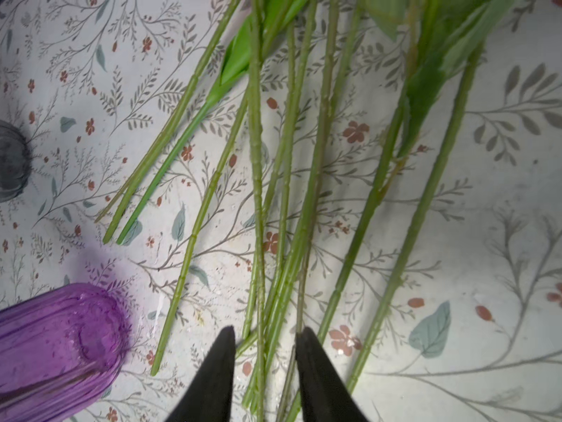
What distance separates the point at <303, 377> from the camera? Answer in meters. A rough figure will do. 0.08 m
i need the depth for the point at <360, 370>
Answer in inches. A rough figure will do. 6 in
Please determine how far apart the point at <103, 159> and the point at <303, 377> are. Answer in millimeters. 275 mm
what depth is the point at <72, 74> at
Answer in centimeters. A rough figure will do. 26 cm
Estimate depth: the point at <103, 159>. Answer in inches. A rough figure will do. 9 in
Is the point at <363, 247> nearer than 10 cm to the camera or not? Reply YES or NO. NO
